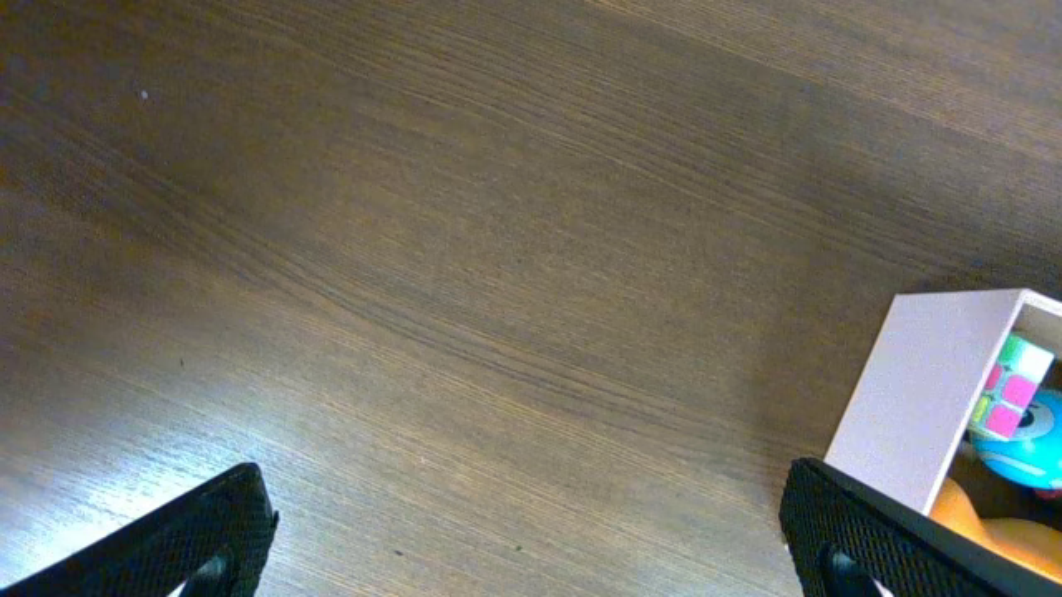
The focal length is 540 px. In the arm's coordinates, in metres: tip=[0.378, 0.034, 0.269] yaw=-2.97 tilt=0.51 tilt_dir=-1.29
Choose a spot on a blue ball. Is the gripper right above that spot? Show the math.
Blue ball: pixel (1023, 458)
Spot straight below the gripper: (556, 370)
Gap right in the picture ≈ 0.269 m
Gap up in the picture ≈ -0.045 m
Picture right, in the arm's axes = (cos(yaw), sin(yaw)) = (cos(-2.97), sin(-2.97)) = (-0.985, -0.171)
Picture up, in the arm's axes = (-sin(yaw), cos(yaw)) = (0.171, -0.985)
Move = gap right · picture right + gap up · picture up = 0.269 · (-0.985, -0.171) + (-0.045) · (0.171, -0.985) = (-0.273, -0.002) m
Goal = tip + move = (0.378, 0.034) + (-0.273, -0.002) = (0.105, 0.032) m
Length of the move = √((-0.273)² + (-0.002)²) = 0.273 m
Lined up (within 0.02 m)? 0.273 ≥ 0.02, so no
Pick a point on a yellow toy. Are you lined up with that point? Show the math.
Yellow toy: pixel (1019, 539)
Spot straight below the gripper: (556, 370)
Gap right in the picture ≈ 0.267 m
Gap up in the picture ≈ -0.091 m
Picture right, in the arm's axes = (cos(yaw), sin(yaw)) = (cos(-2.97), sin(-2.97)) = (-0.985, -0.171)
Picture up, in the arm's axes = (-sin(yaw), cos(yaw)) = (0.171, -0.985)
Move = gap right · picture right + gap up · picture up = 0.267 · (-0.985, -0.171) + (-0.091) · (0.171, -0.985) = (-0.279, 0.044) m
Goal = tip + move = (0.378, 0.034) + (-0.279, 0.044) = (0.099, 0.078) m
Length of the move = √((-0.279)² + 0.044²) = 0.282 m
Lined up (within 0.02 m)? 0.282 ≥ 0.02, so no
